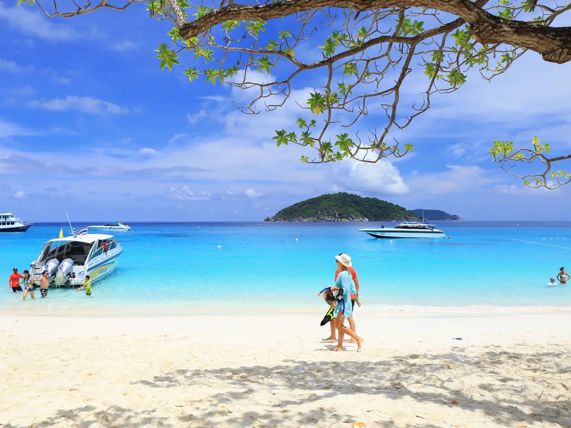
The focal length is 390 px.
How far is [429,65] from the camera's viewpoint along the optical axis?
5.78m

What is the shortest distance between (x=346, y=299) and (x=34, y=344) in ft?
19.6

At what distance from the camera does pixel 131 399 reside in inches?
182

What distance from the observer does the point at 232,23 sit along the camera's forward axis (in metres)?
5.26

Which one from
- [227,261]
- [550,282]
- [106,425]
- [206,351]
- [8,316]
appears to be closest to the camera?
[106,425]

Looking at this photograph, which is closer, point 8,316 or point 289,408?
point 289,408

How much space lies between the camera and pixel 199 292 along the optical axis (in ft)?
56.4

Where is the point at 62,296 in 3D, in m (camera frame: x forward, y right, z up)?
(15.06, -8.55, -3.15)

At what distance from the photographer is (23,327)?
9.21 meters

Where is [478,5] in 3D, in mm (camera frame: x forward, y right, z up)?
(3285, 1600, 1731)

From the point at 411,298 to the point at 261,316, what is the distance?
7006mm

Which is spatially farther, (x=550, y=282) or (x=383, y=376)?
(x=550, y=282)

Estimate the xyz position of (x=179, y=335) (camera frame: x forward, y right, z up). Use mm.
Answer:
(8300, -2236, -2572)

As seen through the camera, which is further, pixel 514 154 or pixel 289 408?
pixel 514 154

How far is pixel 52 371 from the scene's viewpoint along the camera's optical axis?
5755 millimetres

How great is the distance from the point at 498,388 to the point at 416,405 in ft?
4.11

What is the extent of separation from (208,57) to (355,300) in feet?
15.5

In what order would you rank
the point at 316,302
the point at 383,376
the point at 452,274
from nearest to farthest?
the point at 383,376 < the point at 316,302 < the point at 452,274

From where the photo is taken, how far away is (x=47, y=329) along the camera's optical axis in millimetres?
8971

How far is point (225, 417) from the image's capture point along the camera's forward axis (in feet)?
13.4

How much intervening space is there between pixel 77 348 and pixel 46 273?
1014 centimetres

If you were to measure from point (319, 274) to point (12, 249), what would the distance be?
122 ft

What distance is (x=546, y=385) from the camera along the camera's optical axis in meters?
4.90
